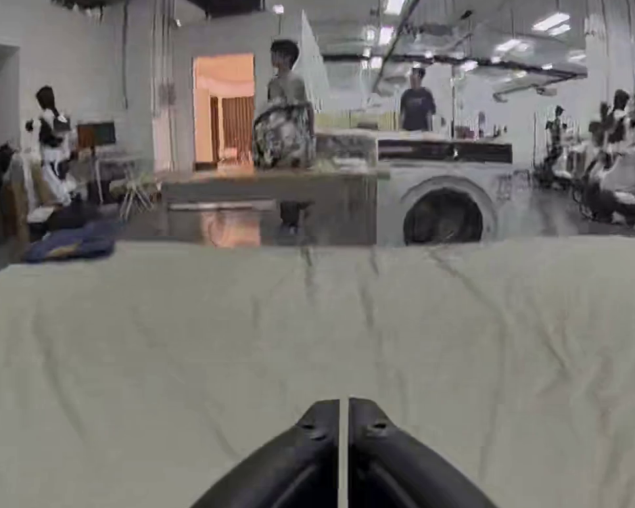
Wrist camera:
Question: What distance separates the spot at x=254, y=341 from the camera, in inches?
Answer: 20.9 in

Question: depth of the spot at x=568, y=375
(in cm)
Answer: 39.6 cm

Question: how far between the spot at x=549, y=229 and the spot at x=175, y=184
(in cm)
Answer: 378.9 cm

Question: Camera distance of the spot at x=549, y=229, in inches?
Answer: 140.1 in

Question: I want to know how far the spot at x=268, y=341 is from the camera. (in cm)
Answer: 53.3 cm

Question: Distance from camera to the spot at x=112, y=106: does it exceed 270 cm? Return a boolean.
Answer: true

